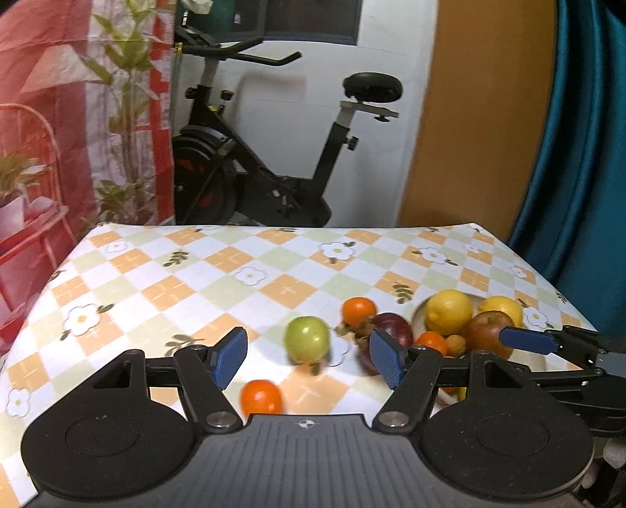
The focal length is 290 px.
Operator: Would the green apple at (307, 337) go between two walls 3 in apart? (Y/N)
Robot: Y.
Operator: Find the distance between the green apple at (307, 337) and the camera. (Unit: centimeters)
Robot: Somewhere near 26.8 cm.
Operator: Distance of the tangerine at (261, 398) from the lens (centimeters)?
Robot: It's roughly 21.4 cm from the lens.
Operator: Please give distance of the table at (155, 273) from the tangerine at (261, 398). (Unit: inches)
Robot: 10.2 in or so.
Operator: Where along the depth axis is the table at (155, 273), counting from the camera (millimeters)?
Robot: Roughly 376 mm.
